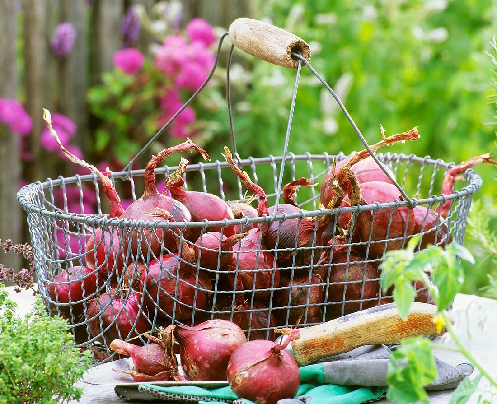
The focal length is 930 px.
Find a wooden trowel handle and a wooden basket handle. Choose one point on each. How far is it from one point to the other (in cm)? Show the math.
Wooden trowel handle: at (363, 331), depth ≈ 80.2 cm
Wooden basket handle: at (268, 42), depth ≈ 90.4 cm
Difference across the image ≈ 28.0 cm
Depth difference = 90.4 - 80.2 = 10.2 cm
Total distance = sqrt(difference across the image^2 + depth difference^2) = sqrt(28.0^2 + 10.2^2) = 29.8 cm
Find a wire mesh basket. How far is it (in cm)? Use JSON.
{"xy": [219, 286], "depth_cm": 85.3}
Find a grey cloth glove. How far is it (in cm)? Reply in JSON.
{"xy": [377, 369], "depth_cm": 77.9}
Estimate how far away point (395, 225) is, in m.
0.87
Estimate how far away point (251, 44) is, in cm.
92.6
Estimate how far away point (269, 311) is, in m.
0.84
